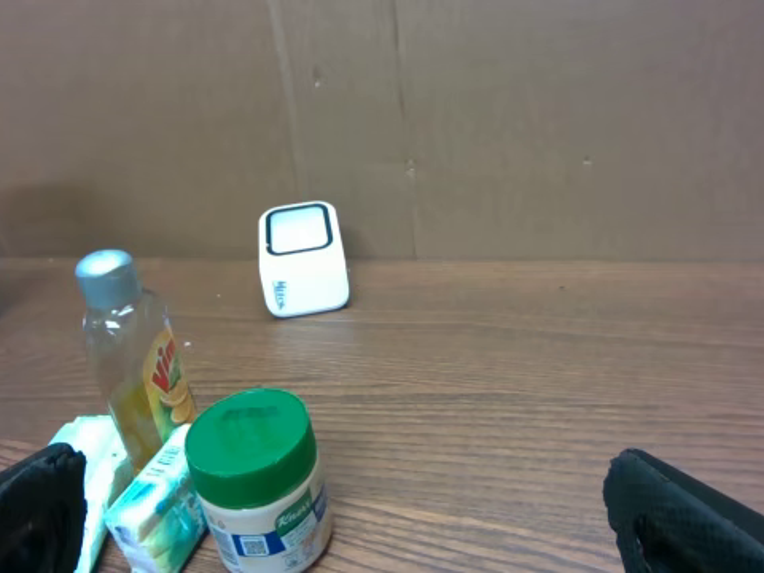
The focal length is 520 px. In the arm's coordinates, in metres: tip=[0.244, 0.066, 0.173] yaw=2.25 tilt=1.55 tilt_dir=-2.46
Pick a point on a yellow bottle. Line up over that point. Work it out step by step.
Yellow bottle: pixel (134, 358)
Spot straight below the gripper: below the picture
Gap right in the picture ≈ -0.147 m
Gap up in the picture ≈ 0.187 m
Picture right, in the arm's axes = (cos(yaw), sin(yaw)) = (cos(2.25), sin(2.25)) = (-0.628, 0.778)
Picture up, in the arm's axes = (-sin(yaw), cos(yaw)) = (-0.778, -0.628)
Move = gap right × picture right + gap up × picture up = -0.147 × (-0.628, 0.778) + 0.187 × (-0.778, -0.628) = (-0.053, -0.232) m
New position = tip + move = (0.244, 0.066) + (-0.053, -0.232) = (0.191, -0.166) m
Distance to move = √((-0.053)² + (-0.232)²) = 0.238 m
Lined up already (within 0.02 m)? 0.238 ≥ 0.02, so no
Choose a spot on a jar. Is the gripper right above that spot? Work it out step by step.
Jar: pixel (250, 440)
Spot straight below the gripper: below the picture
Gap right in the picture ≈ -0.070 m
Gap up in the picture ≈ 0.132 m
Picture right, in the arm's axes = (cos(yaw), sin(yaw)) = (cos(2.25), sin(2.25)) = (-0.628, 0.778)
Picture up, in the arm's axes = (-sin(yaw), cos(yaw)) = (-0.778, -0.628)
Move = gap right × picture right + gap up × picture up = -0.070 × (-0.628, 0.778) + 0.132 × (-0.778, -0.628) = (-0.059, -0.137) m
New position = tip + move = (0.244, 0.066) + (-0.059, -0.137) = (0.185, -0.071) m
Distance to move = √((-0.059)² + (-0.137)²) = 0.149 m
Lined up (within 0.02 m)? 0.149 ≥ 0.02, so no
